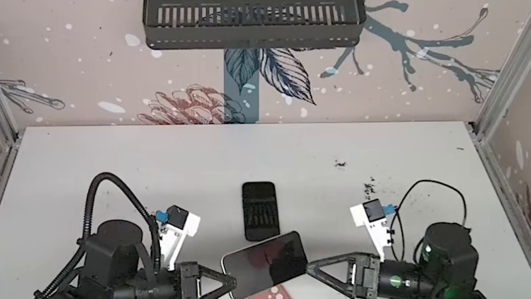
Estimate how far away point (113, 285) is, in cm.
60.5
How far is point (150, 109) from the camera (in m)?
1.24
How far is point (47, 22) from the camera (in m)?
1.05
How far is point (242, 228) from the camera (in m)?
1.05
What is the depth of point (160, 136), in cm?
126.5
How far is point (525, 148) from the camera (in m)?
1.11
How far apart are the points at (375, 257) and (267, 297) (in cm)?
30.9
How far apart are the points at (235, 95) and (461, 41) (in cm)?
51.9
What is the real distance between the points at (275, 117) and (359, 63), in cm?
23.8
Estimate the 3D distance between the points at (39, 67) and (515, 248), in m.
1.11
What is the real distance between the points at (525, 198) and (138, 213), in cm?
89.6
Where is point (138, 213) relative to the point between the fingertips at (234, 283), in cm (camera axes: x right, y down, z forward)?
-13.8, -10.6, -2.3
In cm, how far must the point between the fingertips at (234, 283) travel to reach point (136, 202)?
18.7
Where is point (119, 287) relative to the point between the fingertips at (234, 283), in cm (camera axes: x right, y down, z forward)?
-14.4, -2.4, -12.5
